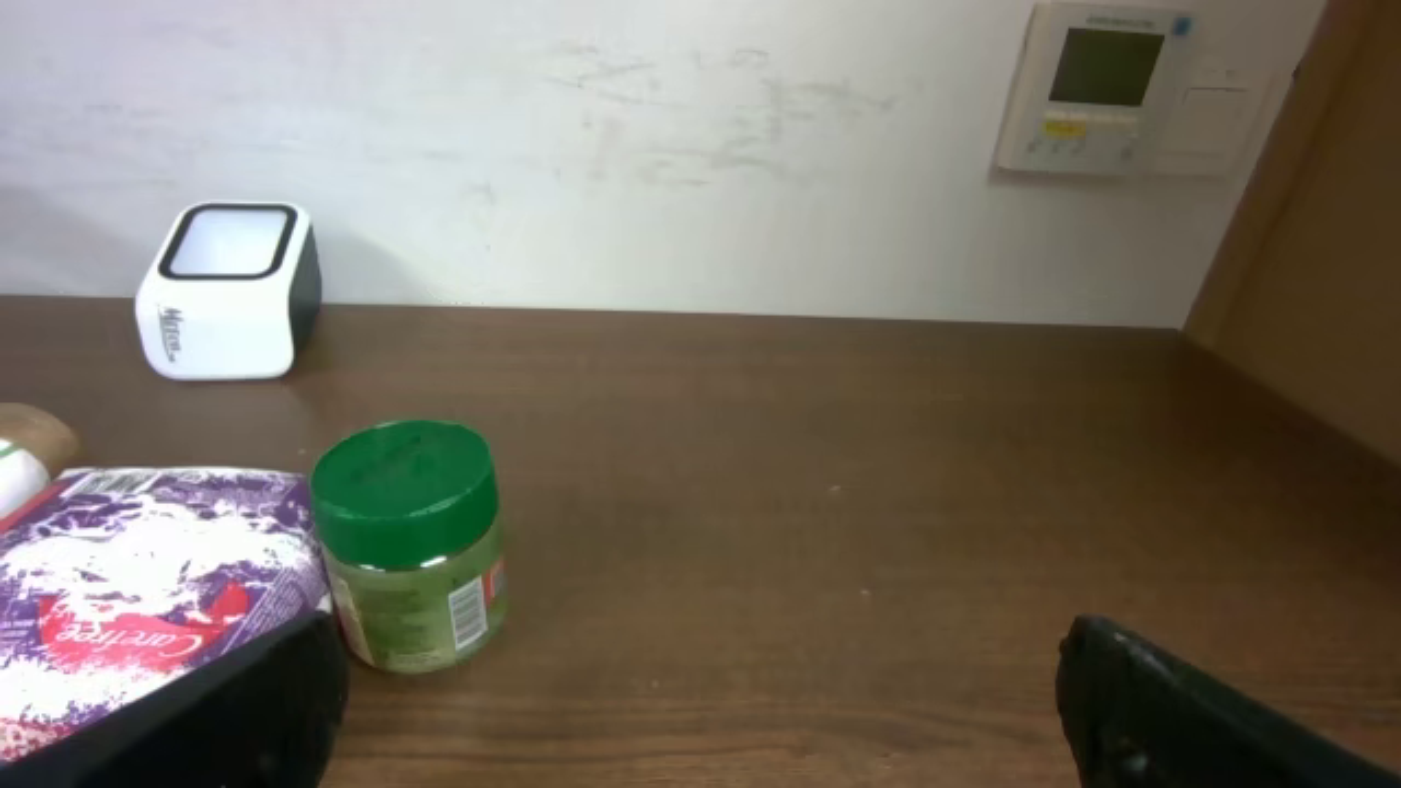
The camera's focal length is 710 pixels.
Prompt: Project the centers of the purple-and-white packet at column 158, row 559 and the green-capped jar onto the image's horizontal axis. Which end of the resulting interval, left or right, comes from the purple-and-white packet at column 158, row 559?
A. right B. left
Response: B

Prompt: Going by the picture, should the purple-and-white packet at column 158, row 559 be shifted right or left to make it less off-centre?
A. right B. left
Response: A

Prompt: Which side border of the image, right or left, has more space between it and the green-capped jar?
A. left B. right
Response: B

